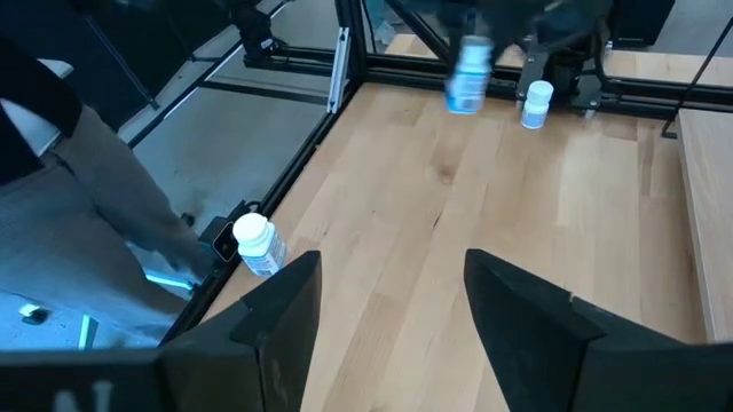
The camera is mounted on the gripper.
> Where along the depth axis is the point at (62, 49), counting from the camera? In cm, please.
195.9
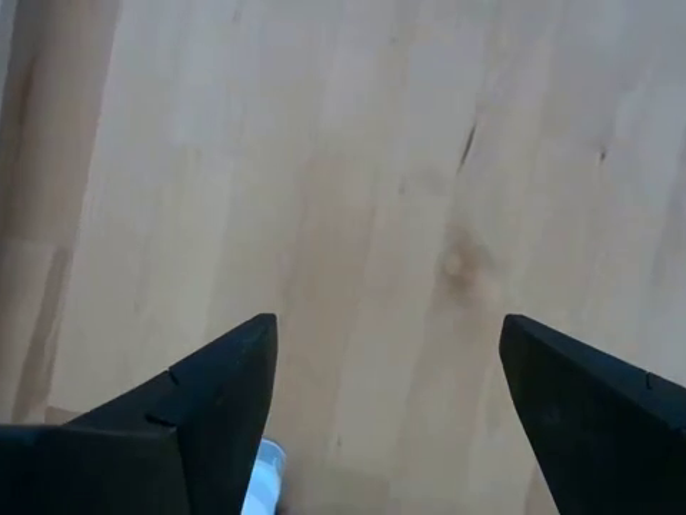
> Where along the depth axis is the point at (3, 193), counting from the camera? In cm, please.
28.7
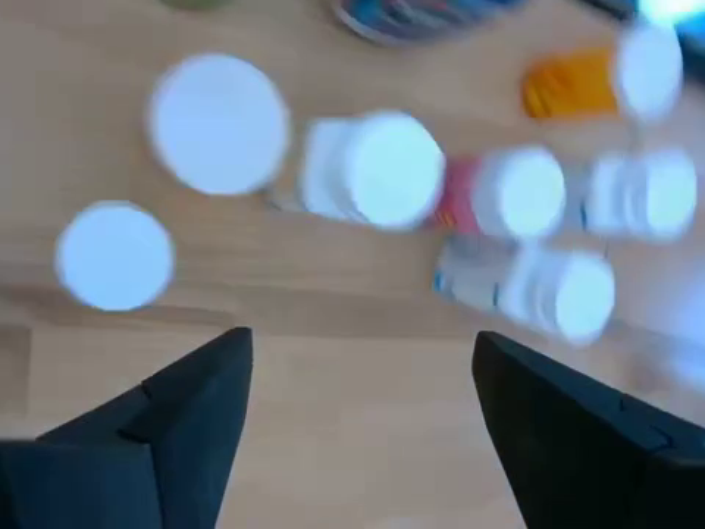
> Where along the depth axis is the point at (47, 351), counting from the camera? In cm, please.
23.8
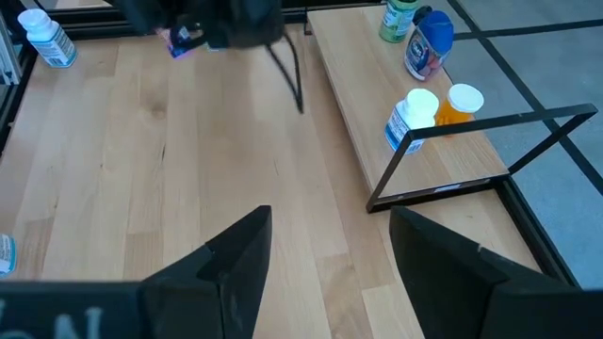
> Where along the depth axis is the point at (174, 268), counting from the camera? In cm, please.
6.2
